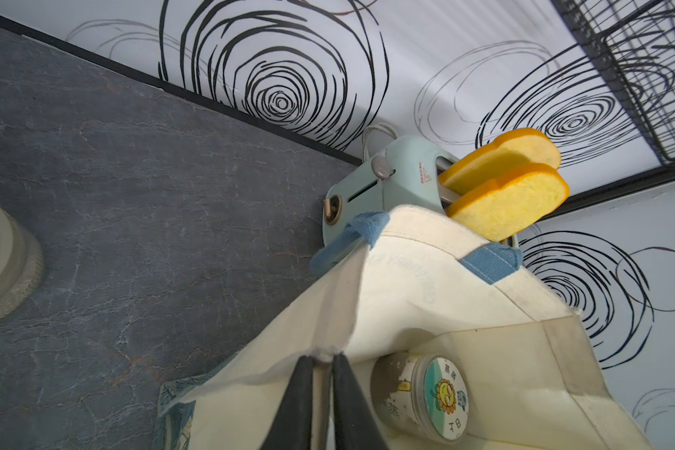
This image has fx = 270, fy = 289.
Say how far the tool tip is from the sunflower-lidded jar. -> 25.3cm
